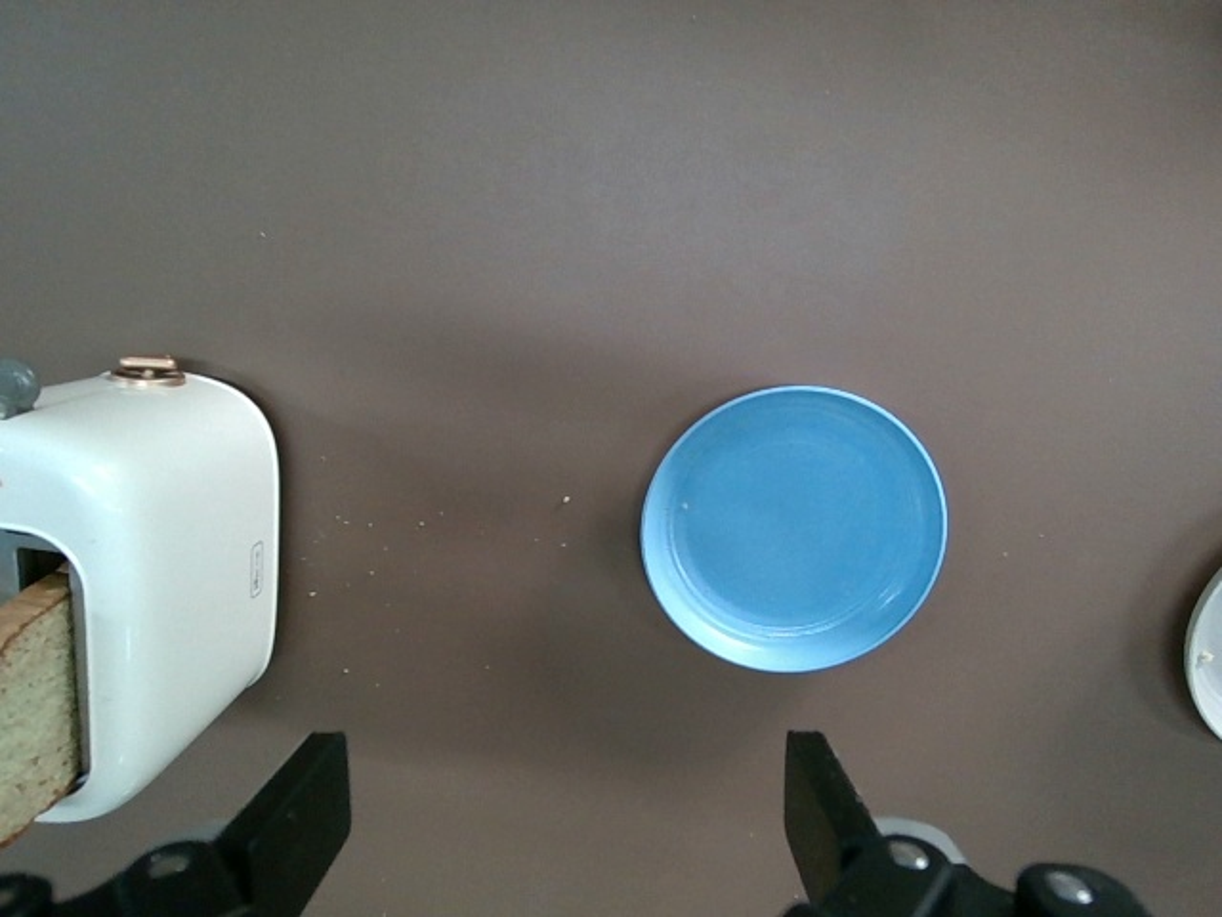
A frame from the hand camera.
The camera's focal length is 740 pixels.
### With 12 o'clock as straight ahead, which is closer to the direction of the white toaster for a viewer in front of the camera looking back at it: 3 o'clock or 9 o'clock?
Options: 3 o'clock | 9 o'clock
3 o'clock

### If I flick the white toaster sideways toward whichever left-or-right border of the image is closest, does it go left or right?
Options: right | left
left

